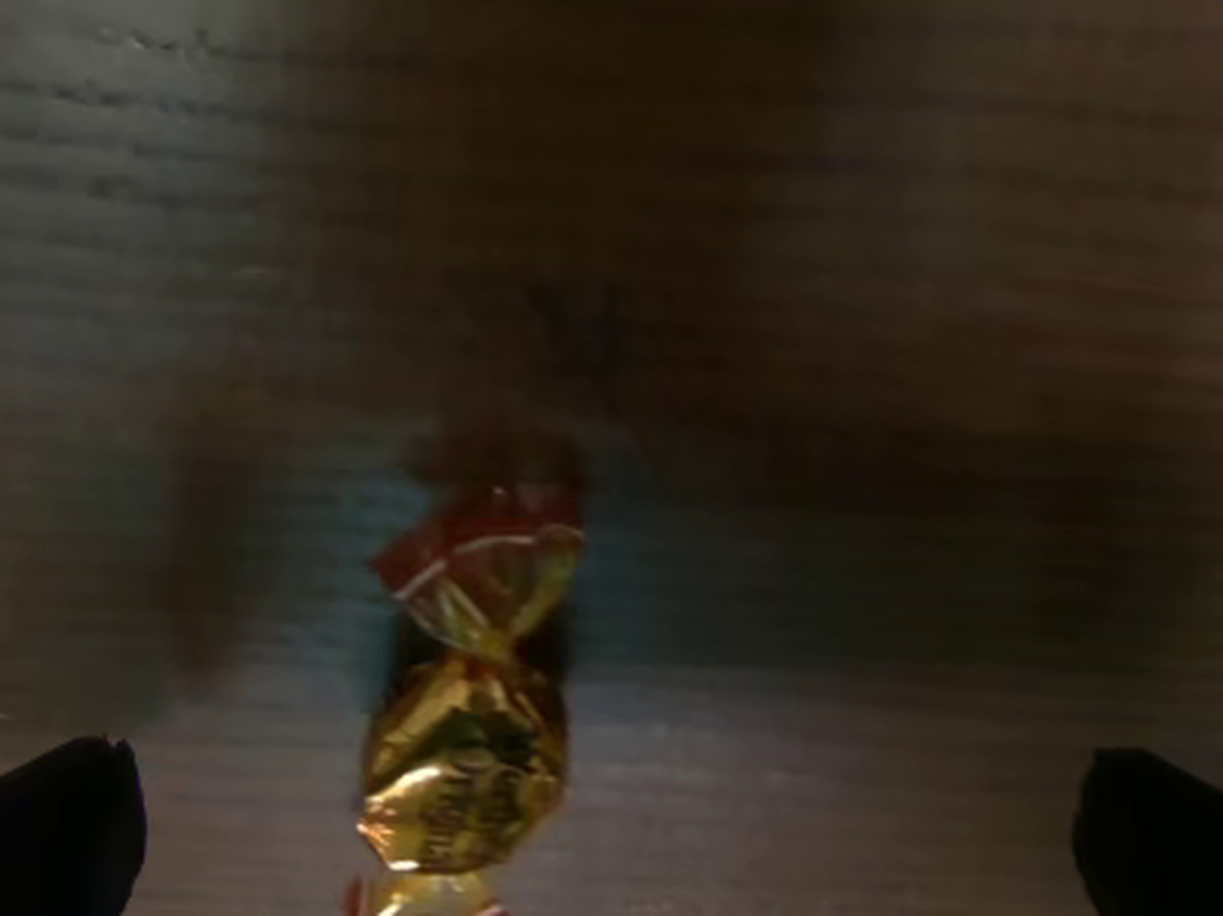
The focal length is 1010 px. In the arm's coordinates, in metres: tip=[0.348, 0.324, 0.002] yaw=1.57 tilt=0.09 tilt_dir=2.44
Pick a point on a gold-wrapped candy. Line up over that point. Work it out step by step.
Gold-wrapped candy: pixel (464, 739)
Going straight down, the gripper lands at: (617, 662)
Error right in the picture ≈ -0.015 m
Error up in the picture ≈ 0.002 m
Picture right, in the arm's axes = (cos(yaw), sin(yaw)) = (cos(1.57), sin(1.57)) = (0.001, 1.000)
Picture up, in the arm's axes = (-sin(yaw), cos(yaw)) = (-1.000, 0.001)
Move = error right · picture right + error up · picture up = -0.015 · (0.001, 1.000) + 0.002 · (-1.000, 0.001) = (-0.002, -0.015) m
Target = tip + move = (0.348, 0.324) + (-0.002, -0.015) = (0.346, 0.309) m
Distance to move = √((-0.002)² + (-0.015)²) = 0.015 m
Lined up before moving (within 0.02 m)? 0.015 < 0.02, so yes
